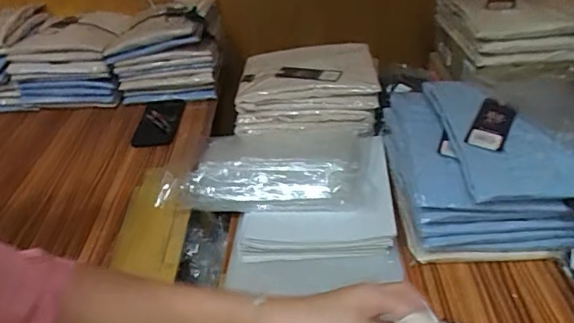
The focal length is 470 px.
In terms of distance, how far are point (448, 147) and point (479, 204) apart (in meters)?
0.096

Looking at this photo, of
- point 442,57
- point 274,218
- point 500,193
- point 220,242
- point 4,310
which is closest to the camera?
point 4,310

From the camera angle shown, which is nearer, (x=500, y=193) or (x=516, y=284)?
(x=500, y=193)

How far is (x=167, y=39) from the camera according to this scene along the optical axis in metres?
1.002

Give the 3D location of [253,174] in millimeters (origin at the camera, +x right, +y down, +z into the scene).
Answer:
(-51, 19, 712)

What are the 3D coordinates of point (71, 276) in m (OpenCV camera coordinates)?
(-0.175, 0.094, 0.384)

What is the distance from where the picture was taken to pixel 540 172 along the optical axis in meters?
0.559

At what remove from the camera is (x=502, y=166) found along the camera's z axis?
553 millimetres

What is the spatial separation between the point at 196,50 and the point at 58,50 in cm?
31.6

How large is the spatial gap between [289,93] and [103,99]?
1.606 ft

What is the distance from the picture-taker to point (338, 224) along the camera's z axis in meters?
0.664

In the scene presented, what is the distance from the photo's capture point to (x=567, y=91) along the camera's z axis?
68.3 centimetres

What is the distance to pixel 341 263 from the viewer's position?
2.132ft

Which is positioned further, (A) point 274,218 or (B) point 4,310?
(A) point 274,218

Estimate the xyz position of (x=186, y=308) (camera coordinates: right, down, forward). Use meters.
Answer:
(-0.080, 0.117, 0.373)

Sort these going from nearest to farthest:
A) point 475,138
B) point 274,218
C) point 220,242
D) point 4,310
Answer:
point 4,310 < point 475,138 < point 274,218 < point 220,242

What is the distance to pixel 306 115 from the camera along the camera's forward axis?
33.96 inches

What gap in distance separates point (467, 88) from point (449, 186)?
0.718 feet

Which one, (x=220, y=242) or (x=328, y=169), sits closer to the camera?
(x=328, y=169)

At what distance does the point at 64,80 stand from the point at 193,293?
868 mm

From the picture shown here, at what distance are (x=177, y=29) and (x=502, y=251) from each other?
735 mm

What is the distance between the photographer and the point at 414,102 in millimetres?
709

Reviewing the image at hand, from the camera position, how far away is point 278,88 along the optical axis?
84.9 centimetres
